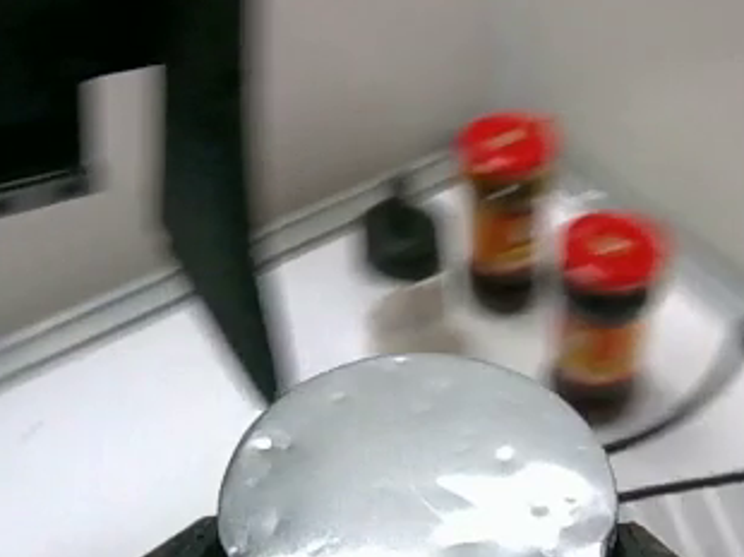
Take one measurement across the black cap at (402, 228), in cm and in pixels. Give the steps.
Physical span ≈ 4.5 cm
Opposite edges: (366, 231), (435, 226)
Apparent span = √((435 − 366)² + (231 − 226)²) = 69 px
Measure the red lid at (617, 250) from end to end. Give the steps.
Physical span ≈ 5.7 cm
Opposite edges: (565, 250), (663, 250)
Apparent span = 663 − 565 = 98 px
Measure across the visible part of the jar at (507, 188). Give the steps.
Physical span ≈ 14.5 cm
Opposite edges: (507, 114), (507, 313)
Apparent span = 313 − 114 = 199 px
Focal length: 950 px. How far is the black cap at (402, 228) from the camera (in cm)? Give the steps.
Distance = focal length × physical span / apparent span = 950 × 4.5 / 69 = 62.0 cm
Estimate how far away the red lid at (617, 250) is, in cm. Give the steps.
Distance = focal length × physical span / apparent span = 950 × 5.7 / 98 = 55.3 cm
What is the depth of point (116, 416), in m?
0.66
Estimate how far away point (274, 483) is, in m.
0.13
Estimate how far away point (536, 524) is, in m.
0.13
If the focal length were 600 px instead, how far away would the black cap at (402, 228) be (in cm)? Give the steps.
Distance = focal length × physical span / apparent span = 600 × 4.5 / 69 = 39.1 cm
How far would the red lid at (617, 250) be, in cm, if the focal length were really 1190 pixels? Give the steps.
Distance = focal length × physical span / apparent span = 1190 × 5.7 / 98 = 69.2 cm
